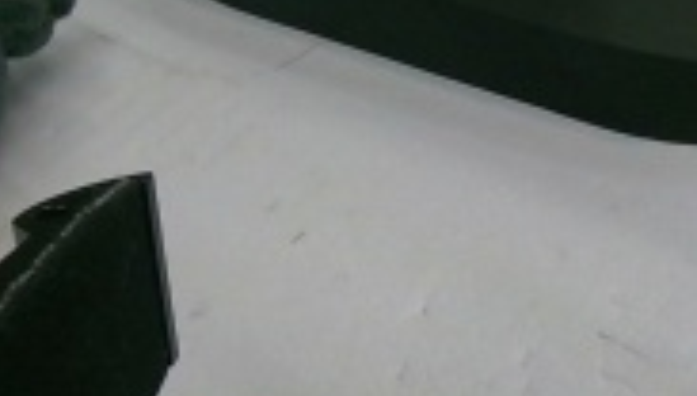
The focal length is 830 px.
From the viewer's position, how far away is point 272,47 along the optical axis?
0.968 feet

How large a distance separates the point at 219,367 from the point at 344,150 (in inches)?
3.09

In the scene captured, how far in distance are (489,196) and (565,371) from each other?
6.0 cm

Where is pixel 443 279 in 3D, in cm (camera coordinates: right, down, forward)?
(2.5, 2.1, 21.0)

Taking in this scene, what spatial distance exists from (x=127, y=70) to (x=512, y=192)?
0.14 m

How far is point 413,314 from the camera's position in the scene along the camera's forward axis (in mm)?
203

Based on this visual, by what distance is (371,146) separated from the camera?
0.25 m

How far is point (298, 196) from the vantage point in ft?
0.79

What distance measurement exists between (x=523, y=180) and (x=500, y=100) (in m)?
0.04

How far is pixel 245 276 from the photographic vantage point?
22.0 cm

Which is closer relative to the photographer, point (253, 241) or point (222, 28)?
point (253, 241)

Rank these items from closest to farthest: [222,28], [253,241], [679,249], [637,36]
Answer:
[679,249] → [253,241] → [637,36] → [222,28]

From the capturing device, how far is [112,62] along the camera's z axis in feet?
0.98

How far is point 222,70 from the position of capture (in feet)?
0.95

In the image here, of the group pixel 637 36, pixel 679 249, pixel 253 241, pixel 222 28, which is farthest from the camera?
pixel 222 28

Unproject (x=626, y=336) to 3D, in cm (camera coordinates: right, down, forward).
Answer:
(6.6, 3.3, 18.9)

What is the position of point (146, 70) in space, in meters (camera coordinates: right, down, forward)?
(-0.067, -0.044, 0.294)

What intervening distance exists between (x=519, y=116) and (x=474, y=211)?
0.142ft

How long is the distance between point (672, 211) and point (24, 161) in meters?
0.19

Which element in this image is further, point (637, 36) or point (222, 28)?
point (222, 28)

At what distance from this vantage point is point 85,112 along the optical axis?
0.922ft

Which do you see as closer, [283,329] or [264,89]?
[283,329]

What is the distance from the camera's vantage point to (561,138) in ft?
0.79
